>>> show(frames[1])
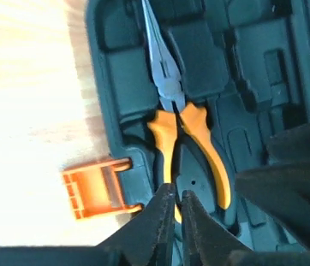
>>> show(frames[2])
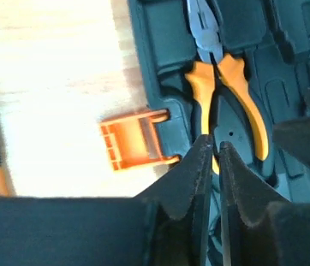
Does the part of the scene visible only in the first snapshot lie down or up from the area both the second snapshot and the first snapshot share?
Up
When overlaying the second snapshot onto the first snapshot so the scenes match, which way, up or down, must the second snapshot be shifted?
Down
